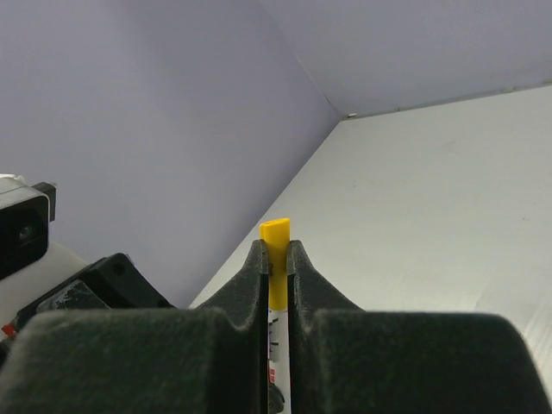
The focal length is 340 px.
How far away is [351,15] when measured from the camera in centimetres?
65.3

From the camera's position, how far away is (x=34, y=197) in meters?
0.163

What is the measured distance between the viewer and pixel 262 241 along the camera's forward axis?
14.5 cm

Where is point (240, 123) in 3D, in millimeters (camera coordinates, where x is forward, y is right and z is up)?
(792, -98, 205)

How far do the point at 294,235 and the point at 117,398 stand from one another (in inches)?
24.96

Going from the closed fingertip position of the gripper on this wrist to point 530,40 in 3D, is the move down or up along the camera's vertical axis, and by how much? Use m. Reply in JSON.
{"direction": "up", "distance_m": 0.267}

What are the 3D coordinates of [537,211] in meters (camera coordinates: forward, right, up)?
(0.367, 0.281, 0.000)

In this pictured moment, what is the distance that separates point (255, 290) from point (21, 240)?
0.465 ft

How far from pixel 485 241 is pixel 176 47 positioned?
66.9cm

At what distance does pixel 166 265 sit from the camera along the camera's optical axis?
749 mm

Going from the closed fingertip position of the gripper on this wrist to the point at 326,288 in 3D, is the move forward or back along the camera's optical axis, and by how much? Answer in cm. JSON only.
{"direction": "back", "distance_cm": 5.8}

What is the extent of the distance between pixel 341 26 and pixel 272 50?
0.187m

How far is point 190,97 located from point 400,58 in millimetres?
440

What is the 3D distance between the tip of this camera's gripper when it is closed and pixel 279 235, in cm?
1.0

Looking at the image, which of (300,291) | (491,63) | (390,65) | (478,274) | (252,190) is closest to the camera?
(300,291)

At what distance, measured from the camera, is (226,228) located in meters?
0.808

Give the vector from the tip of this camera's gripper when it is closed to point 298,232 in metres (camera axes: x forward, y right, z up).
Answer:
(0.510, 0.034, -0.025)

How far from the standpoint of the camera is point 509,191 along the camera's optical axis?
40.9cm

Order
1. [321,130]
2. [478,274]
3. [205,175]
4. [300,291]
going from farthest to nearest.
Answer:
1. [321,130]
2. [205,175]
3. [478,274]
4. [300,291]

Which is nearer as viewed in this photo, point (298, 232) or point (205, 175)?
point (298, 232)

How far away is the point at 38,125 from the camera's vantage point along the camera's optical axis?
1.969 ft

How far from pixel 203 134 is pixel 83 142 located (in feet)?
0.782

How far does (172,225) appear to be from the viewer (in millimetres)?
746

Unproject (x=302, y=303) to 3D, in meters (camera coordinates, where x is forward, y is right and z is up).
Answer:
(0.080, 0.005, -0.022)

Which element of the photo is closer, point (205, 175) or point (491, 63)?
point (491, 63)

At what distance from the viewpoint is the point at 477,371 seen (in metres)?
0.031
